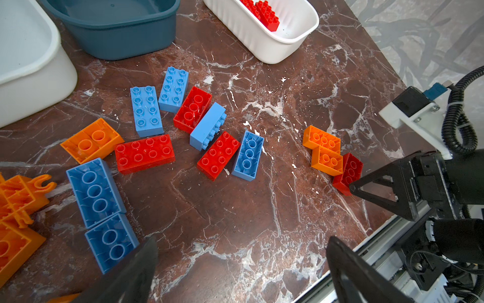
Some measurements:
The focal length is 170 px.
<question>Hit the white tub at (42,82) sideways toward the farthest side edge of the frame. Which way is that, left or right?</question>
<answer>right</answer>
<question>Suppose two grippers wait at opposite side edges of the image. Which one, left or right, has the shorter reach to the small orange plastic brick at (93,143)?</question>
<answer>left</answer>
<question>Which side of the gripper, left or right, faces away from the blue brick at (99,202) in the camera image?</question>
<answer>right</answer>
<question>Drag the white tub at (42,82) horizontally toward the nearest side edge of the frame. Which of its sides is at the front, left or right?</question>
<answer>left</answer>
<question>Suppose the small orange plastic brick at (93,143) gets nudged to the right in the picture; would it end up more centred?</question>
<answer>yes</answer>
